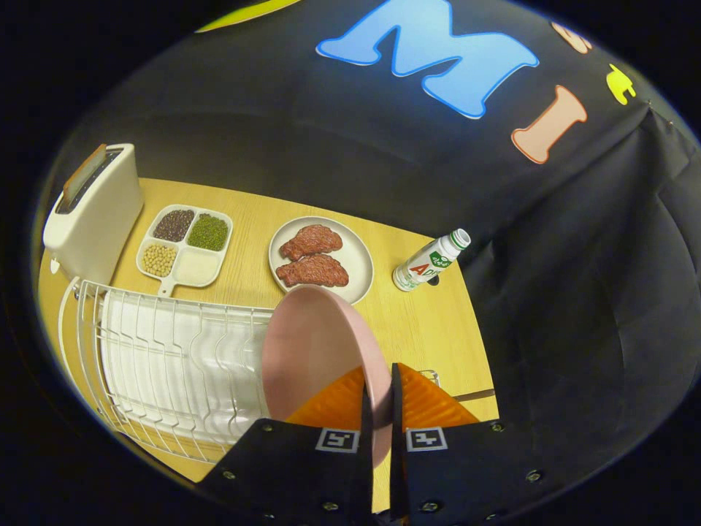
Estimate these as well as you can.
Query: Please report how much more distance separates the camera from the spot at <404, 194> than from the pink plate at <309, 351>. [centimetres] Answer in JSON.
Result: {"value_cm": 33.5}
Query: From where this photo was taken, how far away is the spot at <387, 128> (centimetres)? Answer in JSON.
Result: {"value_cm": 37.6}
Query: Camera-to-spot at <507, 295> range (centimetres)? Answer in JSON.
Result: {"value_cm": 72.5}
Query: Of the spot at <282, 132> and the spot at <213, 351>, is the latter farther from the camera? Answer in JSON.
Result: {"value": false}
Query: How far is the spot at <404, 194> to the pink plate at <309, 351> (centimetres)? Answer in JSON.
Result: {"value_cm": 46.6}
